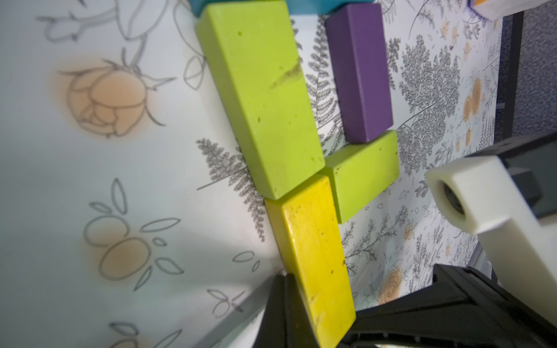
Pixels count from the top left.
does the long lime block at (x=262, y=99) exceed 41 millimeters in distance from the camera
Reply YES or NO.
YES
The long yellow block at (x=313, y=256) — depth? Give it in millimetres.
89 millimeters
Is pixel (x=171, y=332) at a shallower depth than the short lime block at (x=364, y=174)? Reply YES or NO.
YES
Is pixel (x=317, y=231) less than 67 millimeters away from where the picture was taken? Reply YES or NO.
NO
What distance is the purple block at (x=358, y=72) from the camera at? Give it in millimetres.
94 millimeters
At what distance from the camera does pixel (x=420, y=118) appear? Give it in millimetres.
173 millimeters
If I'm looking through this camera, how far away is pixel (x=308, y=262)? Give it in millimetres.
87 millimeters
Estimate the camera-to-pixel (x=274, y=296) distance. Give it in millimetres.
78 millimeters
